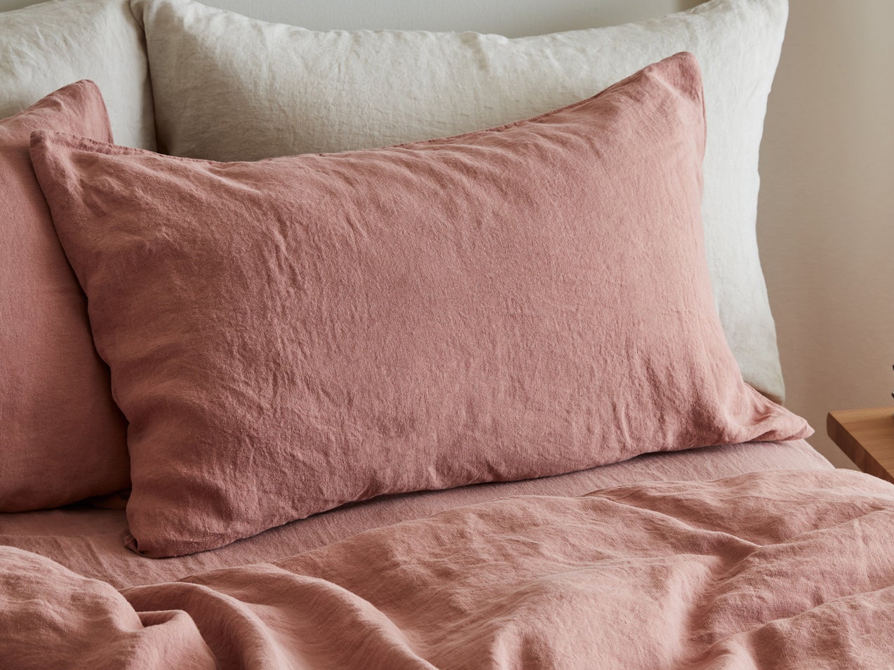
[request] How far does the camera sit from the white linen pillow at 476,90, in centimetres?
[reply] 231.3 cm.
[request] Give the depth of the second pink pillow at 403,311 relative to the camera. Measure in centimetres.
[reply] 195.9 cm.
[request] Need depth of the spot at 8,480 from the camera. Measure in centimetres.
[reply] 195.2 cm.
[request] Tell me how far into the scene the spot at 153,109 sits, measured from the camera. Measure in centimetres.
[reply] 229.6 cm.
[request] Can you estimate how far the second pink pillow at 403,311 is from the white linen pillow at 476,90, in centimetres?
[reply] 46.4 cm.
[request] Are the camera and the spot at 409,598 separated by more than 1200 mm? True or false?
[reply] True.
